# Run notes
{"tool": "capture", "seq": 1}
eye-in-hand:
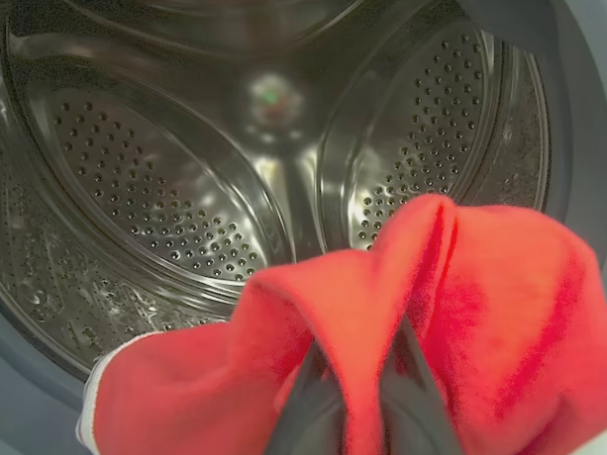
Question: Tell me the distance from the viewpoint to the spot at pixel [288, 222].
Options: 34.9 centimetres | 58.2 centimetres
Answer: 58.2 centimetres

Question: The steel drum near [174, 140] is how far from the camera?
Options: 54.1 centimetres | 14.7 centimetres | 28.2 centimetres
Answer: 54.1 centimetres

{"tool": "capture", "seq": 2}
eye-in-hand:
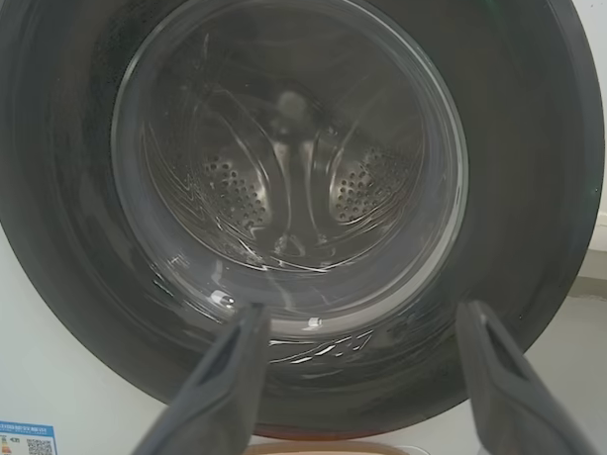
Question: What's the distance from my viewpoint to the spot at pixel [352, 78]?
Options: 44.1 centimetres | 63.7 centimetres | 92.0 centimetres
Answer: 44.1 centimetres

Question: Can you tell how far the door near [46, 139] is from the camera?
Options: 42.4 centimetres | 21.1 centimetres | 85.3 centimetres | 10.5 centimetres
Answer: 42.4 centimetres

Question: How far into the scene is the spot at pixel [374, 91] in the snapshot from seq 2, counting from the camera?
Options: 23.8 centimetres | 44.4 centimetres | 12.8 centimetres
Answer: 44.4 centimetres

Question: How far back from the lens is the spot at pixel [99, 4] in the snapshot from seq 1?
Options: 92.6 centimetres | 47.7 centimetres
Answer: 47.7 centimetres

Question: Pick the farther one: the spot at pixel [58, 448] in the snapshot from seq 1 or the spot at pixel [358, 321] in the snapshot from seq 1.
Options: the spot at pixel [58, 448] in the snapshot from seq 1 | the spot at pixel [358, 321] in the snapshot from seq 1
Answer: the spot at pixel [58, 448] in the snapshot from seq 1

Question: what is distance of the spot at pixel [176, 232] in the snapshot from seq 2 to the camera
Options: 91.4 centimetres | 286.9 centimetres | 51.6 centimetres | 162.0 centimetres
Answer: 51.6 centimetres

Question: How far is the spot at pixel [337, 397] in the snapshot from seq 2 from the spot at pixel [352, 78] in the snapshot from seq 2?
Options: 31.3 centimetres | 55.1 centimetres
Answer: 31.3 centimetres

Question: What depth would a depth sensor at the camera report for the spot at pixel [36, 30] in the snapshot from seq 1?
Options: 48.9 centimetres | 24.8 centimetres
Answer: 48.9 centimetres

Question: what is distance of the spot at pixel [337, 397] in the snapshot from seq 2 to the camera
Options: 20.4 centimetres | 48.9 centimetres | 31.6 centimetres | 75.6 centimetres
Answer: 48.9 centimetres

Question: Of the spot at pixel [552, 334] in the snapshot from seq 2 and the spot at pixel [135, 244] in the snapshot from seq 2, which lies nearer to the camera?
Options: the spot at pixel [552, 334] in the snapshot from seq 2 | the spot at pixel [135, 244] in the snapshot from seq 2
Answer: the spot at pixel [135, 244] in the snapshot from seq 2

